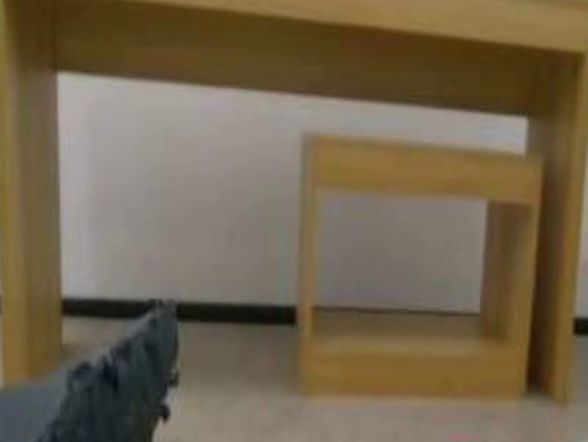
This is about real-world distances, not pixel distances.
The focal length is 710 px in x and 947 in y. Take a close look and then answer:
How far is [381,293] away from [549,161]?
70.8 cm

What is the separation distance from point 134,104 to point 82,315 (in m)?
0.518

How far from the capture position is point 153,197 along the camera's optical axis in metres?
2.328

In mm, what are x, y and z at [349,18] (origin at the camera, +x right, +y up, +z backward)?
(136, 350, -1688)

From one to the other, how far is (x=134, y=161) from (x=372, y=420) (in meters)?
1.084

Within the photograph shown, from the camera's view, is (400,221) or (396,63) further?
(400,221)

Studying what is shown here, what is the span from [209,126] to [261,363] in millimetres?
648

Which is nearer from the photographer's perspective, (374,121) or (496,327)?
(496,327)

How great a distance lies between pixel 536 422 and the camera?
5.328 feet

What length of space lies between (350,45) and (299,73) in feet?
0.548

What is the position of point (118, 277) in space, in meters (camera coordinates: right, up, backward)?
(-0.533, -0.140, -2.331)

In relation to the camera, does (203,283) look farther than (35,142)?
Yes

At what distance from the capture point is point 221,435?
1.527 m

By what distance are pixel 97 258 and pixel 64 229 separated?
11.2 cm

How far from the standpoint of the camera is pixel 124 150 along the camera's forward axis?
91.37 inches

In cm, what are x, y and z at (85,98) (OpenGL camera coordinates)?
(-61.2, 26.9, -231.2)

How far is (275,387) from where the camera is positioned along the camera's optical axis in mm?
1798

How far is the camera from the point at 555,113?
181.6 cm

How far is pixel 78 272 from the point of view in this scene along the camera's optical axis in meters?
2.328

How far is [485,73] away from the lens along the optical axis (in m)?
1.950

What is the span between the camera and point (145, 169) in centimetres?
232.3
